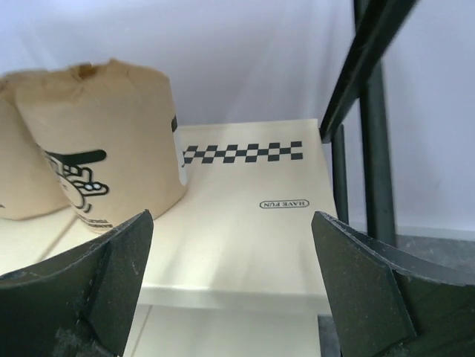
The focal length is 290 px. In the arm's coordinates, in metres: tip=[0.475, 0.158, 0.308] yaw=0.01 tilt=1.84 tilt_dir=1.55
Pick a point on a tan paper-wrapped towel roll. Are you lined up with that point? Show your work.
Tan paper-wrapped towel roll: pixel (101, 120)
Where the gripper would land, going straight down: (242, 292)
Error right in the image ≈ -0.079 m
Error up in the image ≈ 0.062 m
Image right, in the arm's axes = (cos(yaw), sin(yaw)) = (cos(0.01), sin(0.01)) = (1.000, 0.010)
Image up, in the arm's axes = (-sin(yaw), cos(yaw)) = (-0.010, 1.000)
Move = error right × image right + error up × image up = -0.079 × (1.000, 0.010) + 0.062 × (-0.010, 1.000) = (-0.080, 0.061) m
New position = tip + move = (0.475, 0.158) + (-0.080, 0.061) = (0.395, 0.219) m
Length of the move = √((-0.080)² + 0.061²) = 0.101 m
Lined up (within 0.02 m)? 0.101 ≥ 0.02, so no
